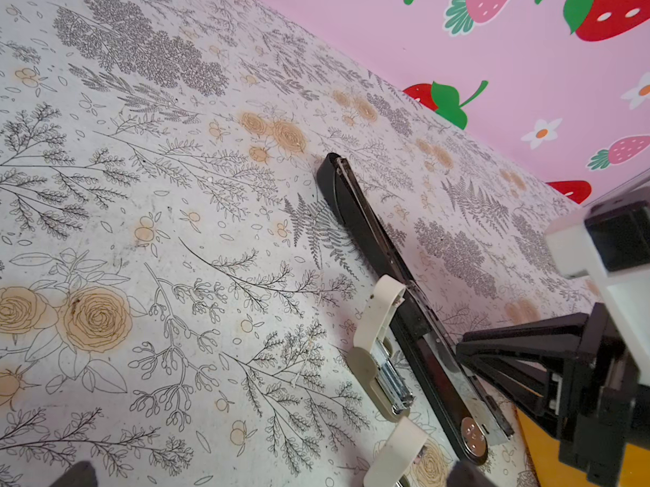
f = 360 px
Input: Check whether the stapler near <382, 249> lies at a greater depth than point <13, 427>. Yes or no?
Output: Yes.
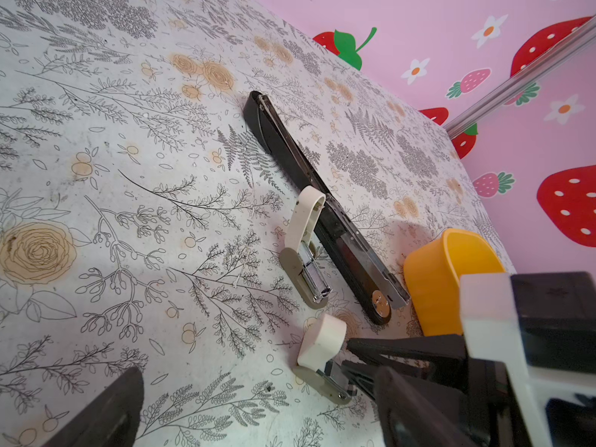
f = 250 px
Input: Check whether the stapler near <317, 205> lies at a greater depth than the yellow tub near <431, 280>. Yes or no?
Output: No.
